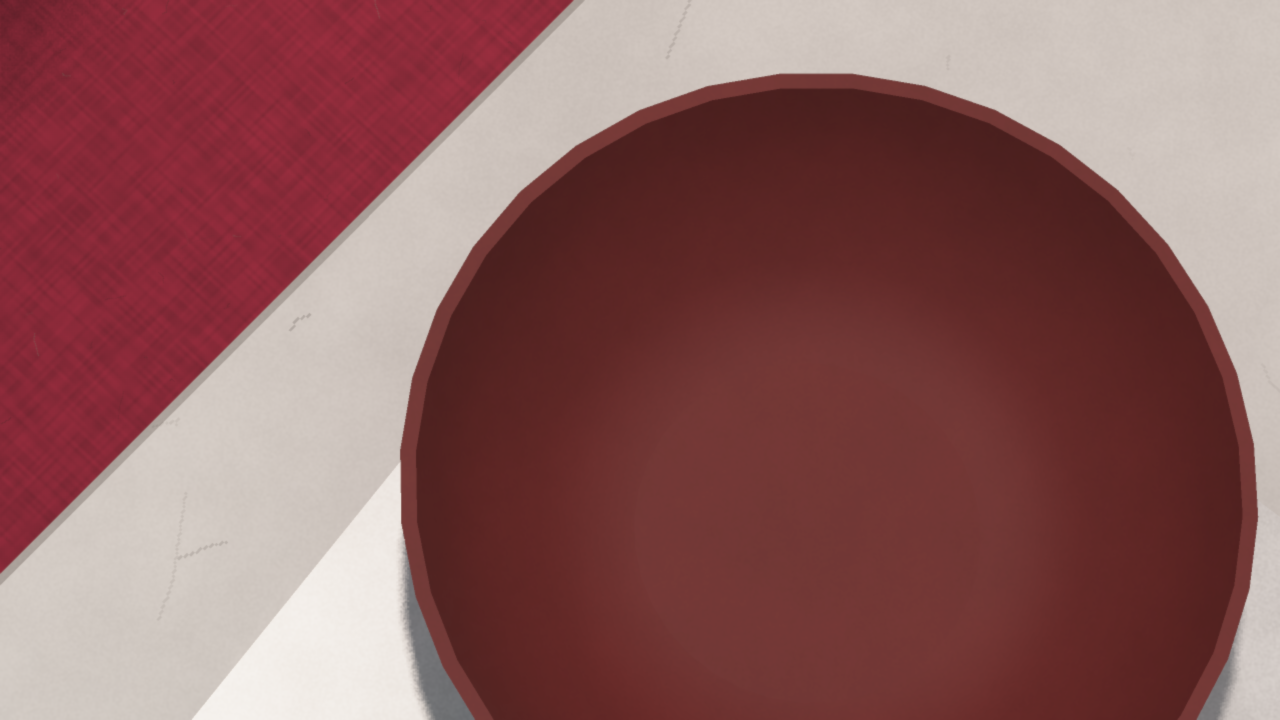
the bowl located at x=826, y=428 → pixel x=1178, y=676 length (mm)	90
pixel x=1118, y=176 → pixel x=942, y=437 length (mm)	68
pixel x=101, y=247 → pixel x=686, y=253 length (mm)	812
